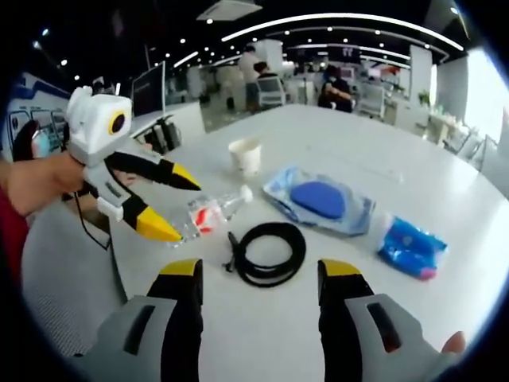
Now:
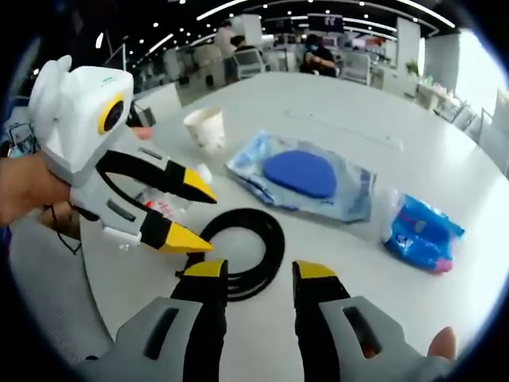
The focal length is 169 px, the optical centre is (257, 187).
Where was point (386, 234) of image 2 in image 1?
[379, 245]
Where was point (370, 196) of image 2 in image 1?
[369, 218]
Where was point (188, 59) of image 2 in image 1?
[210, 78]
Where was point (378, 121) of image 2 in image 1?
[384, 157]
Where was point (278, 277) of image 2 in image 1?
[300, 272]
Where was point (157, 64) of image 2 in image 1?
[179, 80]
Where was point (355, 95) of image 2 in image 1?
[366, 132]
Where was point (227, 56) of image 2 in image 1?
[249, 81]
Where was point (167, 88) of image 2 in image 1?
[191, 106]
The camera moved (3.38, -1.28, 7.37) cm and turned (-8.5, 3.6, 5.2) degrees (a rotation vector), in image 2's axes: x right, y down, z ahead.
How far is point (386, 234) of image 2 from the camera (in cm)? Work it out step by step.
In image 1: (379, 245)
Lens distortion: too large to triangulate
Depth by eye ≈ 14.6 cm
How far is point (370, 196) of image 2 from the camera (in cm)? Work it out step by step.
In image 1: (369, 218)
Lens distortion: too large to triangulate
Depth by eye ≈ 17.0 cm
